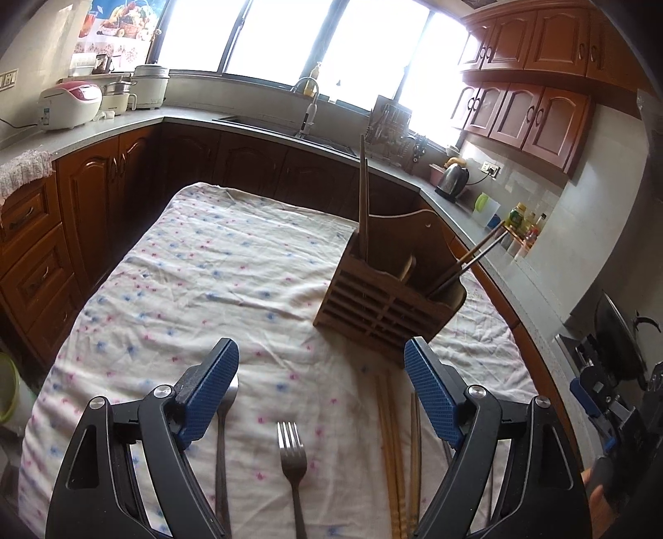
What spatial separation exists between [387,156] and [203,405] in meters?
1.732

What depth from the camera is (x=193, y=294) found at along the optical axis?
11.80 inches

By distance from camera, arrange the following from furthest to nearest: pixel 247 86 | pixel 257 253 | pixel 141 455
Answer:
pixel 247 86 → pixel 257 253 → pixel 141 455

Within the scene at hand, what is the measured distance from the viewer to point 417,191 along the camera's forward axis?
1245 mm

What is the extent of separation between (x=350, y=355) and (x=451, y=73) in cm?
213.8

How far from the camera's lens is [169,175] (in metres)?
1.162

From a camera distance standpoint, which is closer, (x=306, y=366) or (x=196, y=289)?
(x=306, y=366)

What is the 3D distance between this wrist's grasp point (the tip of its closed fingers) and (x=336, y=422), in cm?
16.0

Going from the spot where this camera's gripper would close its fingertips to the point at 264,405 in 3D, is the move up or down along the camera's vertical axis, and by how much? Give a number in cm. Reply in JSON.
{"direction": "down", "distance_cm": 9.7}

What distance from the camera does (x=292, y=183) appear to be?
1245 millimetres

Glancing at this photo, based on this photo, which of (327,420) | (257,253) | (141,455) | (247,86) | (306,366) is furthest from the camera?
(247,86)

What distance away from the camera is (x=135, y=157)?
2.927ft

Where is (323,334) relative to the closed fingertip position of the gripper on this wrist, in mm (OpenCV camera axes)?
(6, 46, 195)

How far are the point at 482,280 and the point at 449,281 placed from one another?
1.826 ft

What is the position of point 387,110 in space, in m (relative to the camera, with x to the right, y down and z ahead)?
(0.426, -1.007, 1.327)

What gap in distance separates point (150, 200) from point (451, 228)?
5.063 ft

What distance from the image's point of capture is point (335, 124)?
4.988ft

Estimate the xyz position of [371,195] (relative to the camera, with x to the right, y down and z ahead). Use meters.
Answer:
(0.274, -0.397, 1.276)

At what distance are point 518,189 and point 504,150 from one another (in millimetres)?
242

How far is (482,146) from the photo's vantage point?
146.8cm

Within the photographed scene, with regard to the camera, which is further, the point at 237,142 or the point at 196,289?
the point at 237,142

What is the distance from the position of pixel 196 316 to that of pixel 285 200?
1.108 m

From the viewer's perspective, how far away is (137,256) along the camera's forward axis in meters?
0.310

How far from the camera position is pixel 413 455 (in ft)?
0.711

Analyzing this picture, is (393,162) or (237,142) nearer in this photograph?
(237,142)

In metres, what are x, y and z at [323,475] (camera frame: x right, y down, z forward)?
(0.005, 0.189, 0.183)

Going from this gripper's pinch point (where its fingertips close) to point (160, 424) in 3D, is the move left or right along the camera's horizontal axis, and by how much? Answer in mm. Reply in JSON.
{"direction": "left", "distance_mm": 46}
